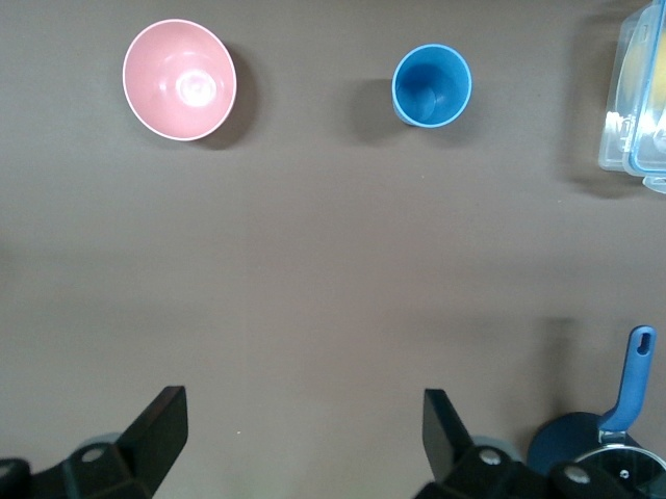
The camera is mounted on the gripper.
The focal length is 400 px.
Measured across, the pink bowl near (179, 73) comes to 13.4 cm.
